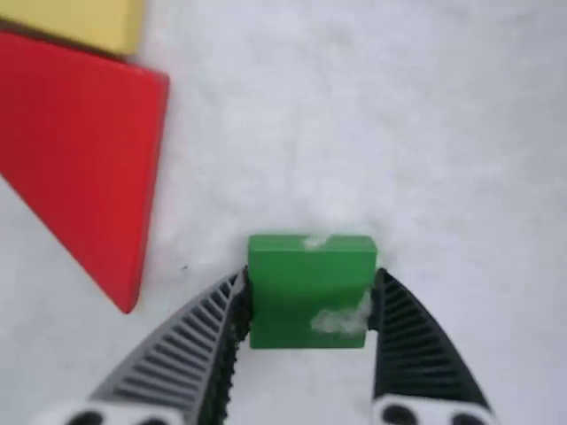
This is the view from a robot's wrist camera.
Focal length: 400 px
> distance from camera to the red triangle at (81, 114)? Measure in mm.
Roughly 92 mm from the viewpoint.
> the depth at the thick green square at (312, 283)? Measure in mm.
I'd estimate 108 mm.
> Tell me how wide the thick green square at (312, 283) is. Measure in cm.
Looks like 3 cm.
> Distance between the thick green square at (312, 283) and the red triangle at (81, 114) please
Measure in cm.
About 7 cm apart.
